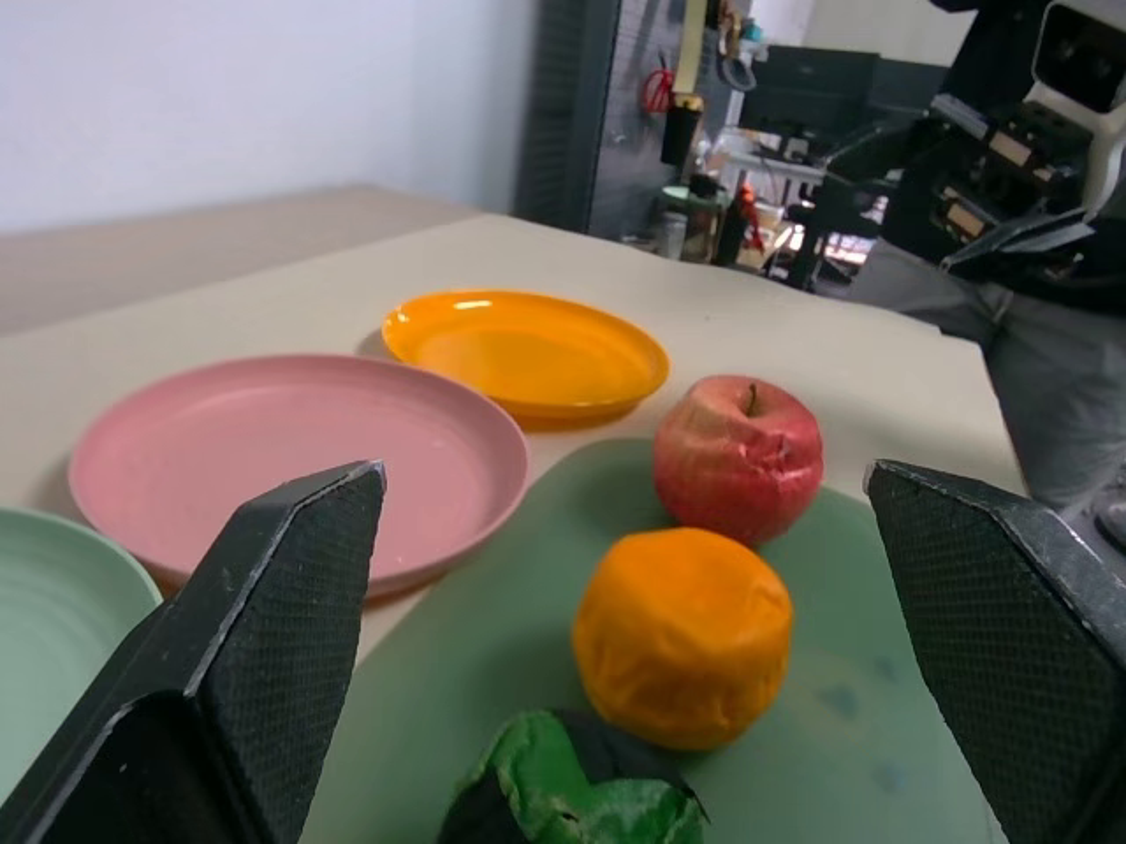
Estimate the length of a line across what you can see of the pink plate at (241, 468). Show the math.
Physical size ≈ 18.5 cm
Edges: (73, 458), (524, 486)
Apparent size = √((524 − 73)² + (486 − 458)²) = 452 px
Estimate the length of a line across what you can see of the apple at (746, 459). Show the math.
Physical size ≈ 7.3 cm
Edges: (657, 432), (818, 482)
Apparent size = √((818 − 657)² + (482 − 432)²) = 169 px
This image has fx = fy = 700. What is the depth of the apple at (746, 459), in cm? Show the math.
Distance = focal length × physical size ÷ apparent size = 700 × 7.3 ÷ 169 = 30.2 cm
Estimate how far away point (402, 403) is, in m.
0.386
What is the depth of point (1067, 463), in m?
0.913
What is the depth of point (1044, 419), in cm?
90.9
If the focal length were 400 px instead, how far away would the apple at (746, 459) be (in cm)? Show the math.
Distance = focal length × physical size ÷ apparent size = 400 × 7.3 ÷ 169 = 17.3 cm
